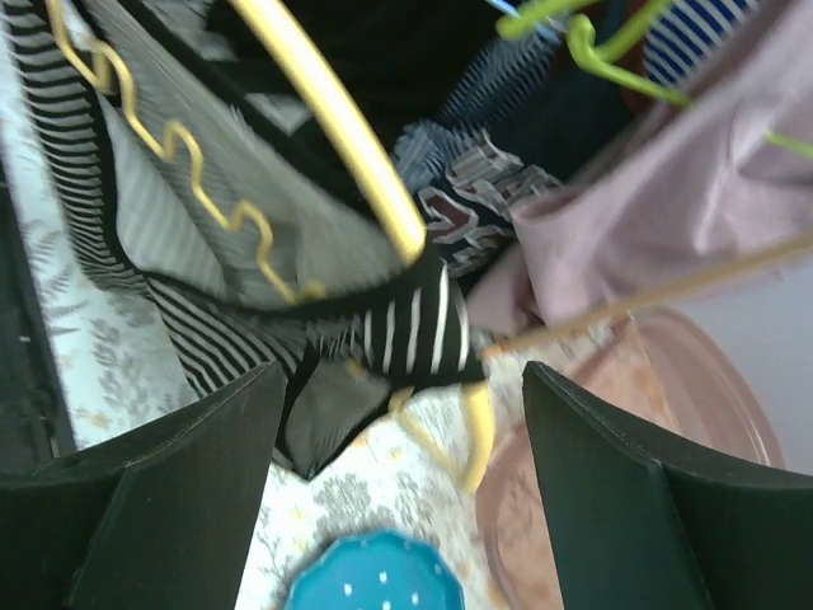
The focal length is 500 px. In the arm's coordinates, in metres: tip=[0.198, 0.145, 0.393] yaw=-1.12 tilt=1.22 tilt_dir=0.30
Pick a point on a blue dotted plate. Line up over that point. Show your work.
Blue dotted plate: pixel (379, 571)
Where the gripper would land: (252, 443)
Error right in the image: about 0.131 m
Error up in the image: about -0.119 m
Image right, in the arm's axes = (cos(yaw), sin(yaw)) = (cos(-1.12), sin(-1.12)) = (0.436, -0.900)
Image up, in the arm's axes = (-sin(yaw), cos(yaw)) = (0.900, 0.436)
Move = error right * image right + error up * image up = 0.131 * (0.436, -0.900) + (-0.119) * (0.900, 0.436) = (-0.050, -0.170) m
Target = tip + move = (0.198, 0.145) + (-0.050, -0.170) = (0.148, -0.025) m
Distance to move = sqrt((-0.050)^2 + (-0.170)^2) = 0.177 m
Lined up already (within 0.02 m)? 0.177 >= 0.02, so no
